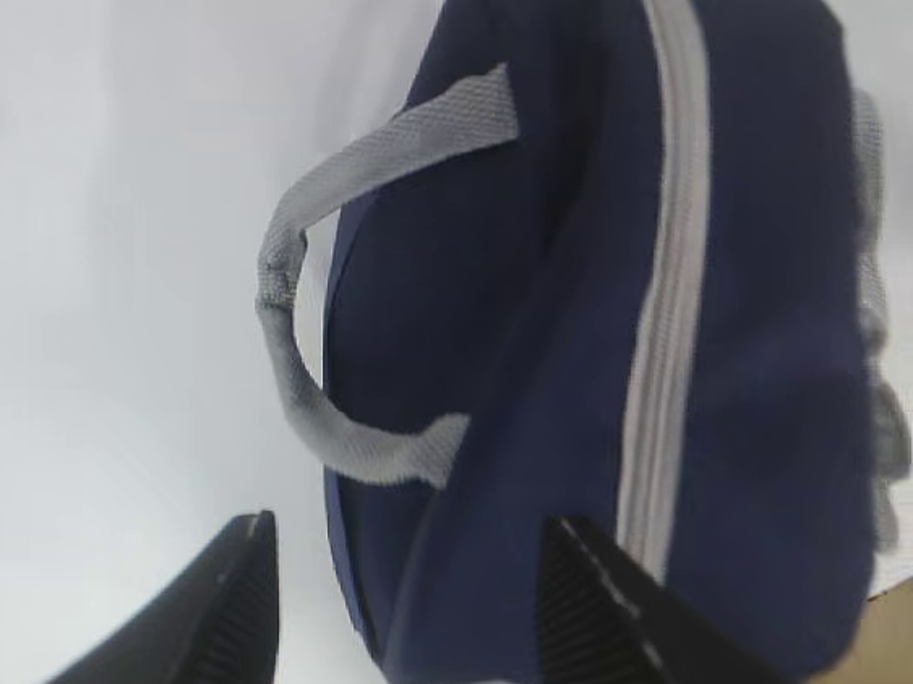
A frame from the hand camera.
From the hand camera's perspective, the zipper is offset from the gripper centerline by 8.0 centimetres up.
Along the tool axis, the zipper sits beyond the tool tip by 13.2 centimetres.
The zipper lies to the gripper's right.
